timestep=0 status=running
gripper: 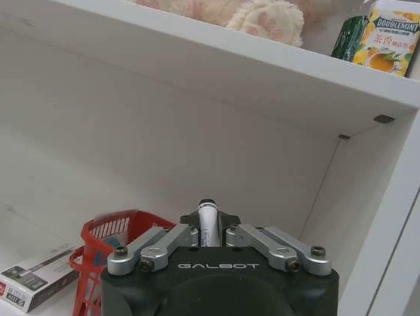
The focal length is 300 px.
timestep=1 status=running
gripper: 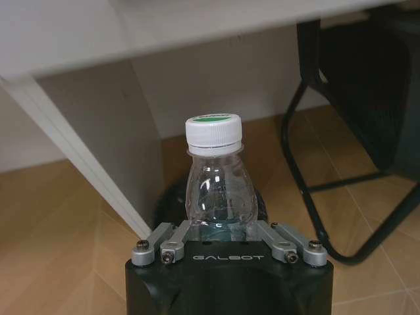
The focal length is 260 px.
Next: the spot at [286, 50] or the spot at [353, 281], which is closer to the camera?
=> spot at [353, 281]
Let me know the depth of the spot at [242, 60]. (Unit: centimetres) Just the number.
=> 88.3
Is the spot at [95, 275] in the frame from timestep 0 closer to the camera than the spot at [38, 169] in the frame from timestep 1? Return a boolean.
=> True
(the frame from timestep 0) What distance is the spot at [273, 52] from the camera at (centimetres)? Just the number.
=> 22.9
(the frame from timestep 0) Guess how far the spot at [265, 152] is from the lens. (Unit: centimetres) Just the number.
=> 46.6
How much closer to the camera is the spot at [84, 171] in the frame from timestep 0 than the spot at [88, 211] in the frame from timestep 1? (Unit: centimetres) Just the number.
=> 37.7
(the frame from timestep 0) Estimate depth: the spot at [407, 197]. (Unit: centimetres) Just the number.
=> 20.9
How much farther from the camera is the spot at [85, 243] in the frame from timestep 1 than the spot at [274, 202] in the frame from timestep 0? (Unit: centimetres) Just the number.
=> 35.4
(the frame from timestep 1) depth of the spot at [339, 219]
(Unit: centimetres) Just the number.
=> 74.7
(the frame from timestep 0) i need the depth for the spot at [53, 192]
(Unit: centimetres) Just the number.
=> 53.4
